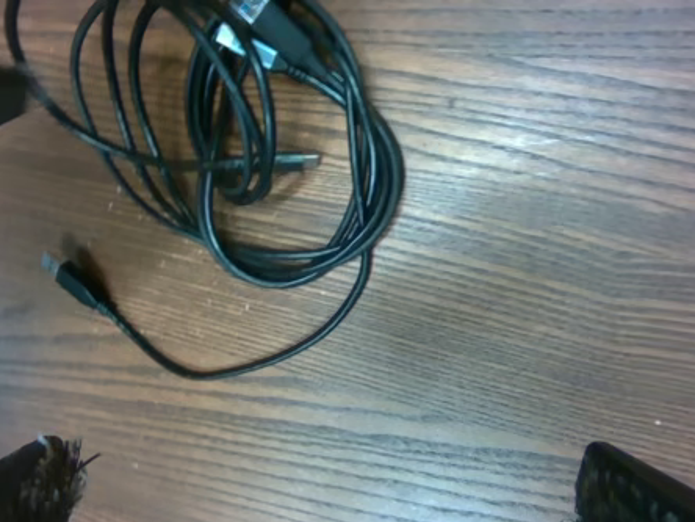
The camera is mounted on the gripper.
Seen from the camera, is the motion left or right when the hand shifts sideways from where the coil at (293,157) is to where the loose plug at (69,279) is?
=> Left
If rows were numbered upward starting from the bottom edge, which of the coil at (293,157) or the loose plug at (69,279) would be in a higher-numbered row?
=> The coil
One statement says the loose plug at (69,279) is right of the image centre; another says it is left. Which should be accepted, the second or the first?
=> The second
